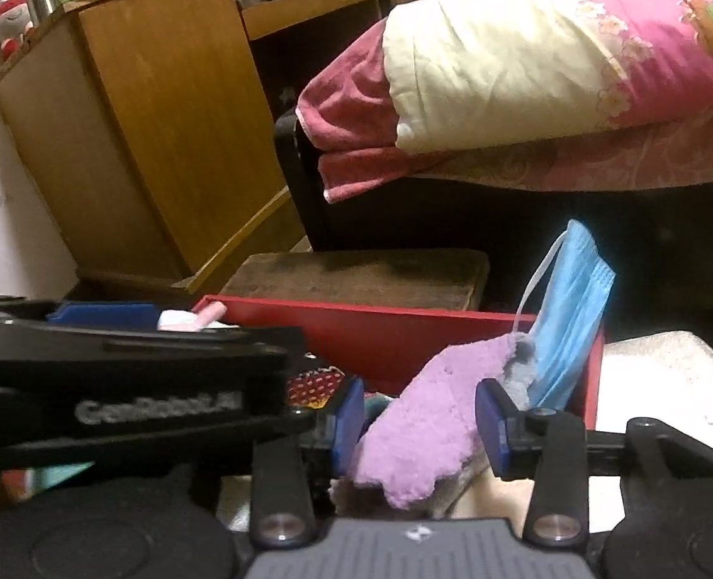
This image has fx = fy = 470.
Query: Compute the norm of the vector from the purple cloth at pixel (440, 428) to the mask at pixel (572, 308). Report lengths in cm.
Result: 8.5
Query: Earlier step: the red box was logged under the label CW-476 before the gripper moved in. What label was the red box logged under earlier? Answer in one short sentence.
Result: The red box was logged under the label CW-476.
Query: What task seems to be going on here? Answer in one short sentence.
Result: The gripper seems to be picking up a fuzzy purple cloth from, or placing it into, a red box.
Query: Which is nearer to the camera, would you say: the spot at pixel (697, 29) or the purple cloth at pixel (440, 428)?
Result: purple cloth at pixel (440, 428)
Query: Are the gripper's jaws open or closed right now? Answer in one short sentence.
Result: The gripper's jaws are open, with a wide gap between them.
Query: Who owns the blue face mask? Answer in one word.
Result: Unknown
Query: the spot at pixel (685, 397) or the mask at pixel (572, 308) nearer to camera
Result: mask
